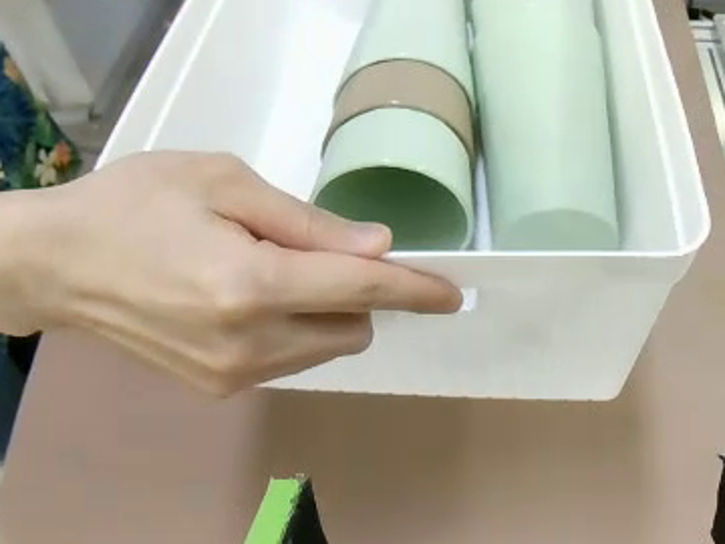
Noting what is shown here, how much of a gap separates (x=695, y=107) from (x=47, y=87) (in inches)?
81.10

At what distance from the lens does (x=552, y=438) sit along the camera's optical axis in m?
0.492

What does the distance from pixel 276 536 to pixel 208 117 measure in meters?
0.335

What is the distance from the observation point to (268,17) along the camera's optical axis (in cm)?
48.1

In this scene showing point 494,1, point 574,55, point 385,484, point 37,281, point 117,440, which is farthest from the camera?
point 117,440

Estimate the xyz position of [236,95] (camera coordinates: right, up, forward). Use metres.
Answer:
(-0.080, 0.109, 0.443)

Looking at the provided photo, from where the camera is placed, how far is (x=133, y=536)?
1.647ft

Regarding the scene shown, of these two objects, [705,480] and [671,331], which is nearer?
[705,480]

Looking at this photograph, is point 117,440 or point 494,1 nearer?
point 494,1

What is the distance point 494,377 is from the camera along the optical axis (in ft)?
1.152

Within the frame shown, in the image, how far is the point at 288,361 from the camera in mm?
276

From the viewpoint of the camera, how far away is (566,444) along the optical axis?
48.7 cm

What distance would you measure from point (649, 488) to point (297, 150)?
1.082 feet

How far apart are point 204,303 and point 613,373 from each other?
0.668 feet

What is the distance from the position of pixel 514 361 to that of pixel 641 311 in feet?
0.231

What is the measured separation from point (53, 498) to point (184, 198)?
39.0 centimetres

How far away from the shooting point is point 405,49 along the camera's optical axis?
1.306 feet

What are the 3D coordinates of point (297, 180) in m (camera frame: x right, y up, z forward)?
(-0.042, 0.058, 0.463)

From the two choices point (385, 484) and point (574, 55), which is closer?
point (574, 55)

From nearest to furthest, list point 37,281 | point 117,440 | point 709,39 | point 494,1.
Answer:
point 37,281
point 494,1
point 117,440
point 709,39

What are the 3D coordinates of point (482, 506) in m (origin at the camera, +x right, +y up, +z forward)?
(0.079, -0.159, 0.474)

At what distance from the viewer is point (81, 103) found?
7.164 feet

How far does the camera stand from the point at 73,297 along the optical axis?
0.835 feet
